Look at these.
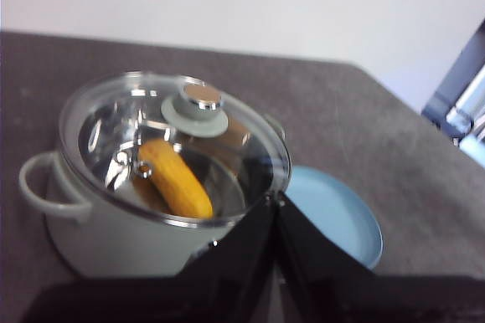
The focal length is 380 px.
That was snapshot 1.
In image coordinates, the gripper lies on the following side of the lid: right.
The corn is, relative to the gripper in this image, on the left.
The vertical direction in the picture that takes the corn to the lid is up.
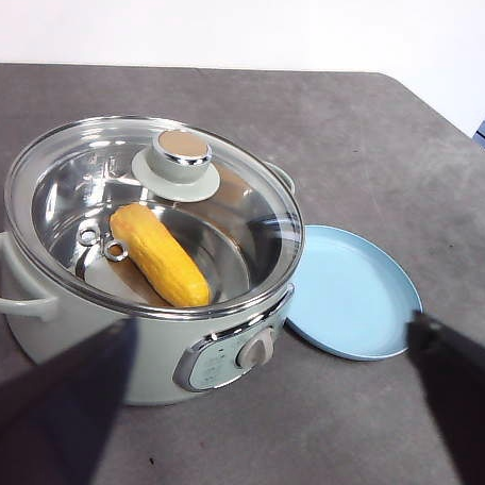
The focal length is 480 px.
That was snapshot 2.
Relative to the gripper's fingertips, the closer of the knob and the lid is the knob.
